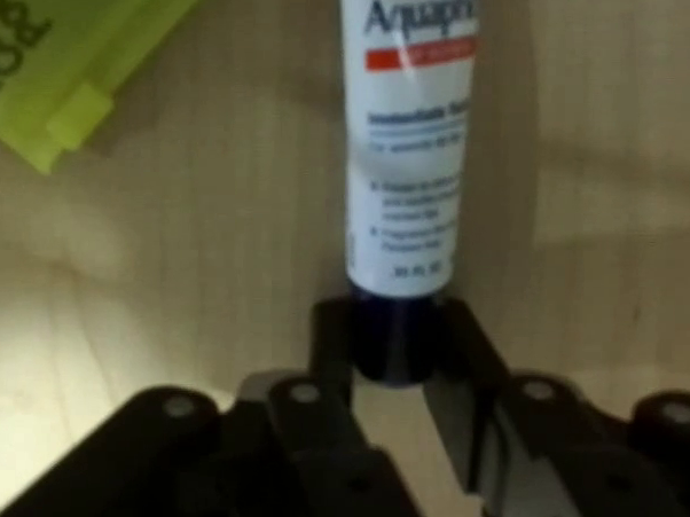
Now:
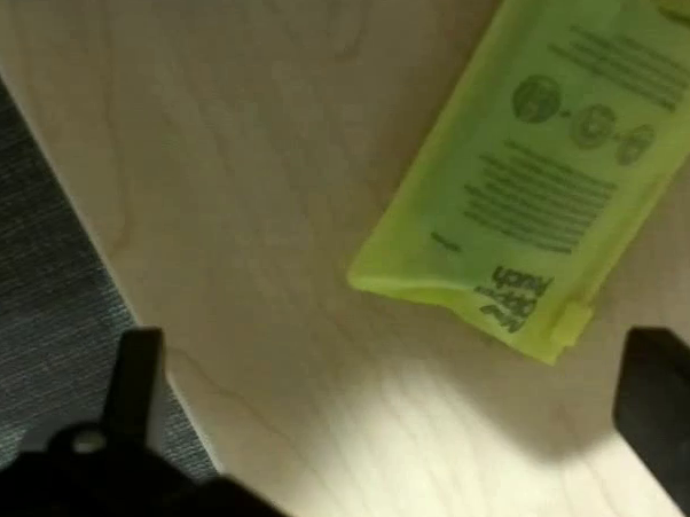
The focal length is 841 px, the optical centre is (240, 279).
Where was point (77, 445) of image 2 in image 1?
on the gripper
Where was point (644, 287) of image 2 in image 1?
[211, 105]
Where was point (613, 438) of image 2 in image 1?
[133, 319]
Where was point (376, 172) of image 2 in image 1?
out of view
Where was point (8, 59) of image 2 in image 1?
out of view
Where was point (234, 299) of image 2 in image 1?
out of view
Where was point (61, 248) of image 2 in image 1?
out of view
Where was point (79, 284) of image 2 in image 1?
out of view
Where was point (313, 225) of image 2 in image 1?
out of view
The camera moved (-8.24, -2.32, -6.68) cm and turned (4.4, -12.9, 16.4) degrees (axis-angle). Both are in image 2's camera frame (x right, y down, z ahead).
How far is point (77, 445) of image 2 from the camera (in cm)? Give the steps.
In image 1: it moves with the camera, so can't triangulate
Depth by eye ≈ 11.3 cm
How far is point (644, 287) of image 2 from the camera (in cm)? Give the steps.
In image 1: (211, 105)
Lens distortion: small
With the camera's turn undone = (211, 105) rotated by (-4.4, 12.9, -16.4) degrees = (360, 157)
Disparity in x = 360 − 644 = -284 px
Pixels from centre = 360 − 240 = 120 px
Depth = (focal length × move right − pixels from centre × move ahead) / disparity = (841 × (-8.24) − 120 × (-6.68)) / (-284) = (-6929.84 − (-801.6)) / (-284) = -6128.24 / (-284) = 21.6 cm
